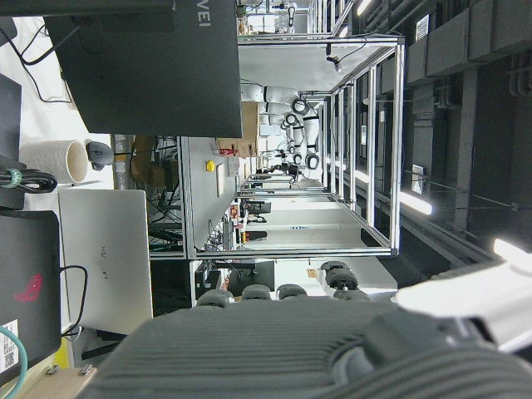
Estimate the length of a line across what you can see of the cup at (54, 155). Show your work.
Physical size ≈ 6.2 cm
Opposite edges: (54, 140), (54, 174)
Size in the image = 174 - 140 = 34 px
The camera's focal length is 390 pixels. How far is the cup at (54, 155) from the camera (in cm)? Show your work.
Depth = focal length · physical size / size in the image = 390 · 6.2 / 34 = 71.1 cm
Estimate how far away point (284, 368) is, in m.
0.084
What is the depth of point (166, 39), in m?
0.651
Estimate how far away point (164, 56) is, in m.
0.672
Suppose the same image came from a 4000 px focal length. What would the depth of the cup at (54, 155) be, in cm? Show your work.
Depth = focal length · physical size / size in the image = 4000 · 6.2 / 34 = 729.4 cm
